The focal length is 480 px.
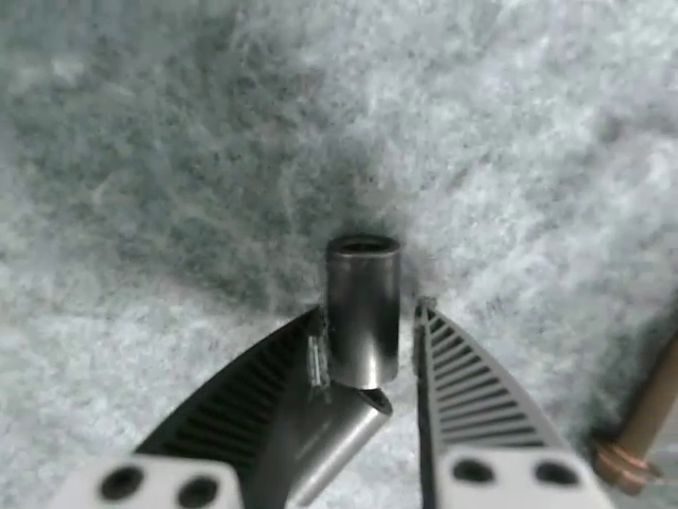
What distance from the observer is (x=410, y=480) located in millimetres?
140

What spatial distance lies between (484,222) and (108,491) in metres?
0.10

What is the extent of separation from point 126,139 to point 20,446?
0.08m

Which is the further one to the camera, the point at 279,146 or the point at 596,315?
the point at 596,315

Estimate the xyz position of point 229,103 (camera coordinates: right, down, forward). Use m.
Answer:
(-0.025, -0.034, 0.109)

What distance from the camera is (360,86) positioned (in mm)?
111

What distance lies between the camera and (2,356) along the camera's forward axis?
4.57 inches

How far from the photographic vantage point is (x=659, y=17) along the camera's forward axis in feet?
0.38

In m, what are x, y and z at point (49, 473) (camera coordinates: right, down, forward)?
(-0.076, 0.058, 0.125)

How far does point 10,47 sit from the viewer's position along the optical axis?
3.96 inches

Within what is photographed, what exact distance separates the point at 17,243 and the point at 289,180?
64 millimetres

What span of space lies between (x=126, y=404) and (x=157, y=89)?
3.08 inches

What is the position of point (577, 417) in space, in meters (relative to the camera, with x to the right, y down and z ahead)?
(0.070, 0.048, 0.142)

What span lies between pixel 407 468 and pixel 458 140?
92 mm

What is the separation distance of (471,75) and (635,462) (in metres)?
0.12

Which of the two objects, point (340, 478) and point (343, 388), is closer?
point (343, 388)

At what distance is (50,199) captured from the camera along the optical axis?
10.9 centimetres

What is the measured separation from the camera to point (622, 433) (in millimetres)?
140

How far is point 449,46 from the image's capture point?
112 millimetres

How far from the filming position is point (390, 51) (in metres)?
0.11
